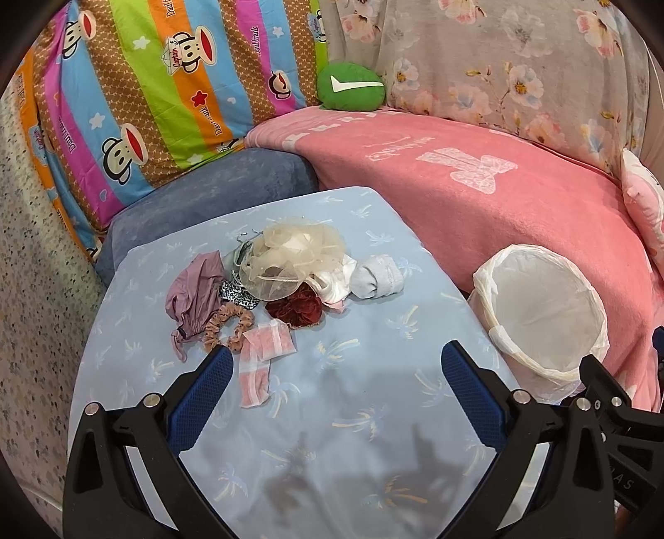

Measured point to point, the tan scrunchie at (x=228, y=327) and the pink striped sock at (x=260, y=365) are 8.1 cm apart.
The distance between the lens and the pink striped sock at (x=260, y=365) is 26.8 cm.
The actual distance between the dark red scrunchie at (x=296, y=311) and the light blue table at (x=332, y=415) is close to 12.4 cm.
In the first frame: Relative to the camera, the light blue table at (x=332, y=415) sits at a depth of 22.7 cm.
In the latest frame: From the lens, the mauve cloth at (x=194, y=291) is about 29.7 cm away.
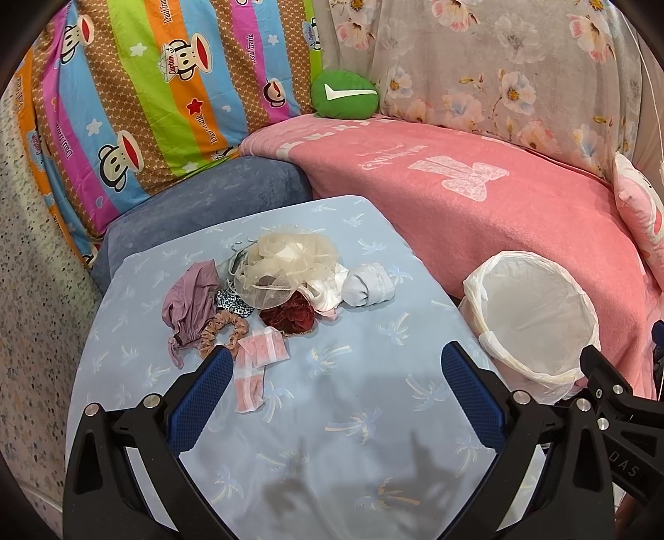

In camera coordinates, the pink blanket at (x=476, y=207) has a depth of 43.8 cm.
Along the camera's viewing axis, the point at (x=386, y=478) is 17.9 cm out.
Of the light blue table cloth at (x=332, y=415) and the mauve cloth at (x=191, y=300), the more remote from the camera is the mauve cloth.
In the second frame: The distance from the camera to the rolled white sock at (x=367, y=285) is 31.3 cm.
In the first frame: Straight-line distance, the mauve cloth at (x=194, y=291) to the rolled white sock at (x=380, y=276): 23.9 cm.
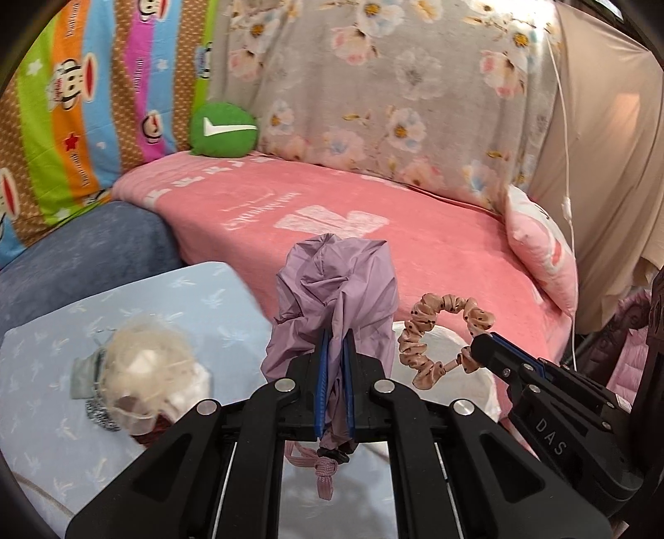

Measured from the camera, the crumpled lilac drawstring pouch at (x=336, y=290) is 12.7 cm away.
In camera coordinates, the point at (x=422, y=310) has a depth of 18.0 cm.
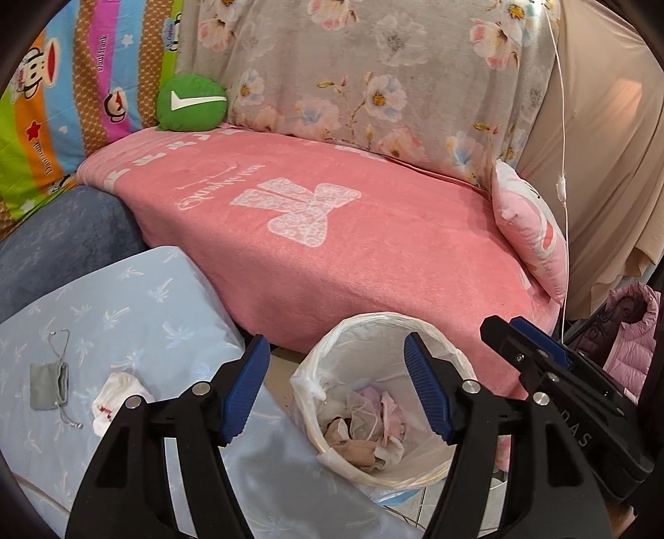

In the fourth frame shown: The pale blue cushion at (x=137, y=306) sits 29.3 cm from the camera.
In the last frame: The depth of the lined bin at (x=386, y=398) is 43.4 cm.
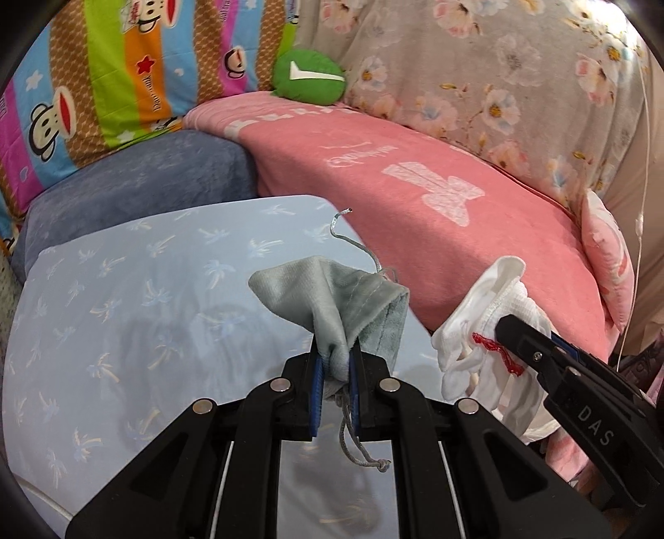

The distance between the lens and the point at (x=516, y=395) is 11.1 cm.
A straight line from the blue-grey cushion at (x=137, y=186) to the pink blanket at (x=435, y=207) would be 65.8 cm long.
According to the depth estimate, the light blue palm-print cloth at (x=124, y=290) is 24.8 cm from the camera.
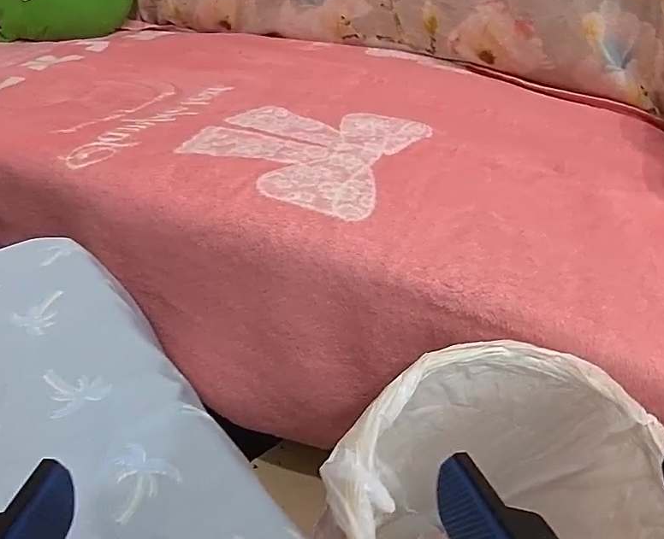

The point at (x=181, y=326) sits 49.6 cm from the camera.
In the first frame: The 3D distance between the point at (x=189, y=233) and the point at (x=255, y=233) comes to 18.5 cm.
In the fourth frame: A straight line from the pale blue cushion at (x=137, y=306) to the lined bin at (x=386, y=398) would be 45.5 cm long.
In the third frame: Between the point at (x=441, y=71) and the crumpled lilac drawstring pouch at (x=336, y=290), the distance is 96.6 cm.
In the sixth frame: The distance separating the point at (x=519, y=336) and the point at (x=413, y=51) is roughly 74.4 cm.
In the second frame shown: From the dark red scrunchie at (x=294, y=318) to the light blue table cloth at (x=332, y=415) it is 12.0 cm.
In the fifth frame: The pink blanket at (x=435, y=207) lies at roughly 44.6 cm from the camera.
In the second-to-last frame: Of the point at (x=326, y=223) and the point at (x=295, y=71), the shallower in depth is the point at (x=326, y=223).
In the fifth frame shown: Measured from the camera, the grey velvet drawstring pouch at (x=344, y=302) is 12.3 cm away.
